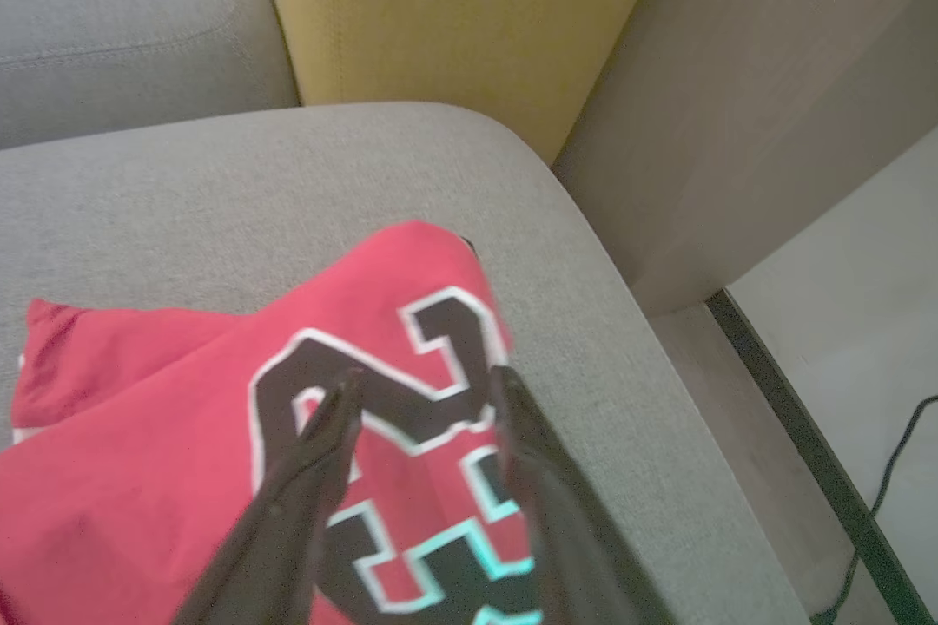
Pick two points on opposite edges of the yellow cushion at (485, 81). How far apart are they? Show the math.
Real span ≈ 29.0 cm
Edges: (297, 81), (593, 81)
Apparent span = 593 − 297 = 296 px
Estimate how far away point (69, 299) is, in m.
0.19
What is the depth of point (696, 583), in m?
0.17
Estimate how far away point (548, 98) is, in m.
0.42
